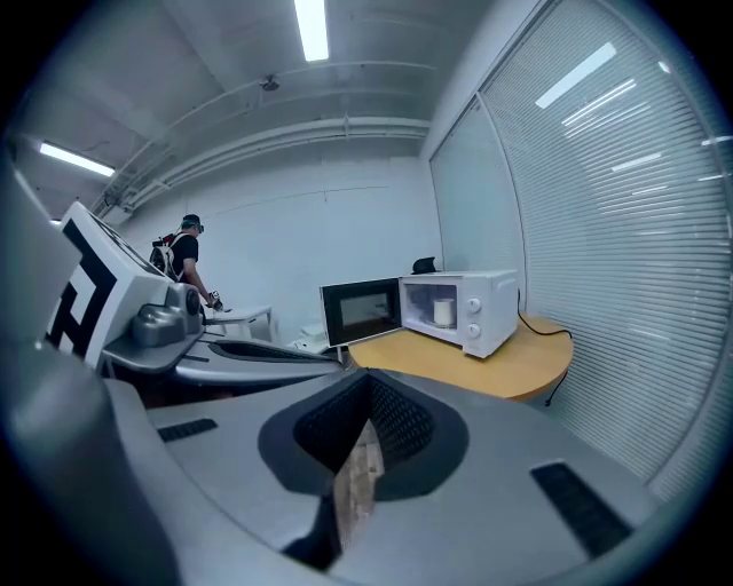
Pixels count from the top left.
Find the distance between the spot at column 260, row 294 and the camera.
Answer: It's roughly 2.15 m from the lens.
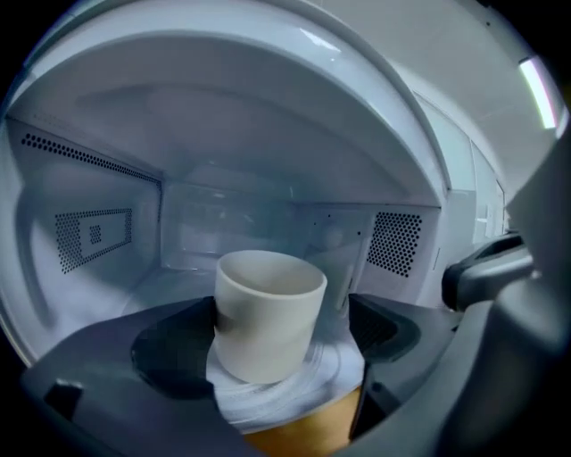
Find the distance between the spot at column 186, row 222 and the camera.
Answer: It's roughly 0.24 m from the lens.
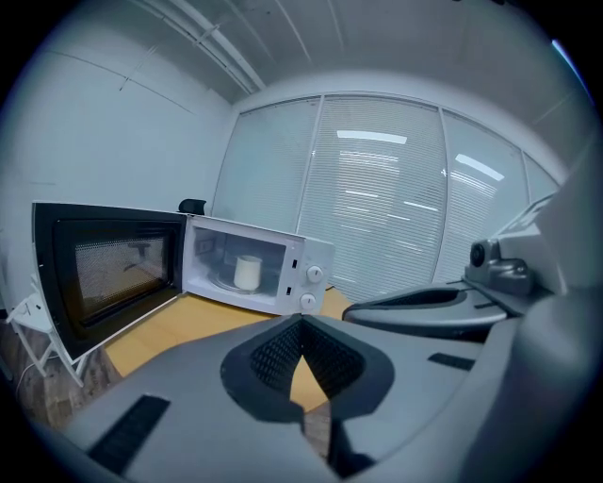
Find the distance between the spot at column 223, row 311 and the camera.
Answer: It's roughly 0.37 m from the lens.
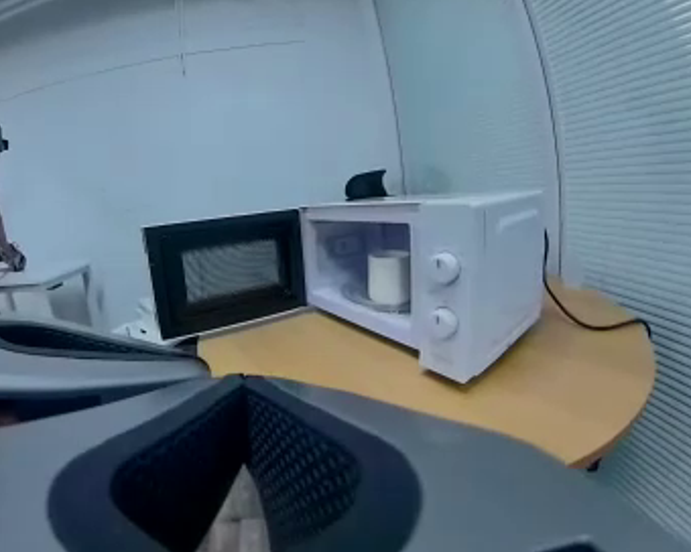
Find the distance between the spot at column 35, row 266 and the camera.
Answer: It's roughly 1.47 m from the lens.
